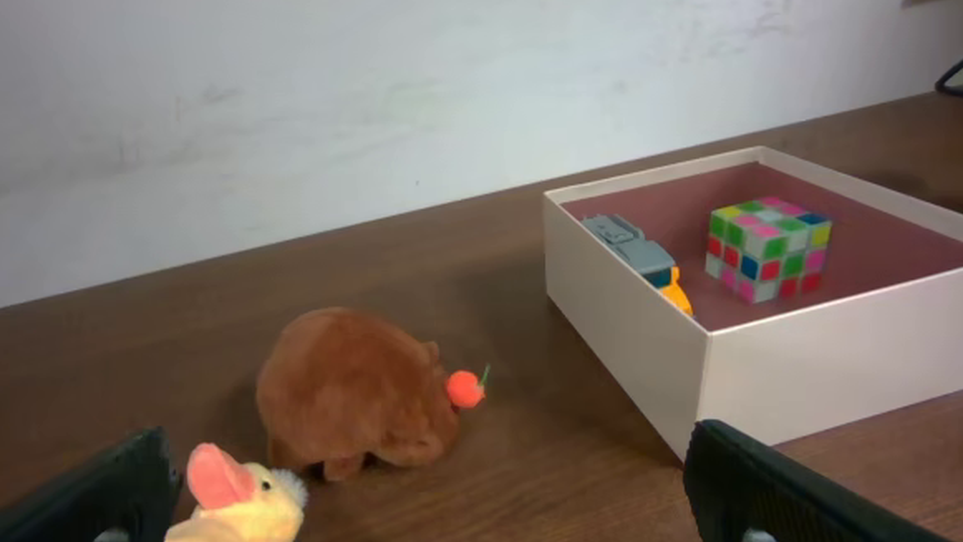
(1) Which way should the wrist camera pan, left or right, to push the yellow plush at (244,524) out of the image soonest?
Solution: Right
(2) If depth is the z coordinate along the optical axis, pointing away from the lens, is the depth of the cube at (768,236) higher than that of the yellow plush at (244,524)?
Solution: Yes
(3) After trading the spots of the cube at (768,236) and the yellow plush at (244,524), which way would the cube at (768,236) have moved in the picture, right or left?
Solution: Left
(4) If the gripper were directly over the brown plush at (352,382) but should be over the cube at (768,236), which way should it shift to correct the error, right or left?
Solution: Right
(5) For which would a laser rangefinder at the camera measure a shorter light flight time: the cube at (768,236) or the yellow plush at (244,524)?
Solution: The yellow plush
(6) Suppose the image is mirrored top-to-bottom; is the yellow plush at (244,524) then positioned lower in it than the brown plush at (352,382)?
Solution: No
